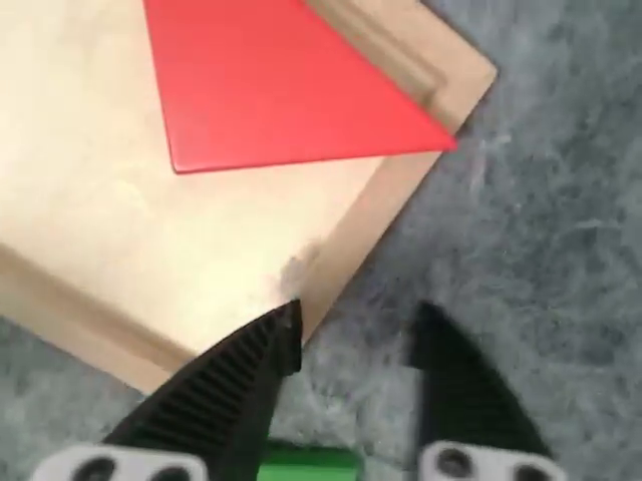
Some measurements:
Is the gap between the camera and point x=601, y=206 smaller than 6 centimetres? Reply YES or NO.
NO
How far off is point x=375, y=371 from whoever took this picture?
13.7 centimetres
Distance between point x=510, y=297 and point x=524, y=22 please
7.1 centimetres
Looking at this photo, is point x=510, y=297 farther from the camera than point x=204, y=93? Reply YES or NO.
YES
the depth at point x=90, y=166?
12.0 centimetres
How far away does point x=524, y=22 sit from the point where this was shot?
10.6 centimetres
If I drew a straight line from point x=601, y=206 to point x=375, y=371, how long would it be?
7.7 centimetres
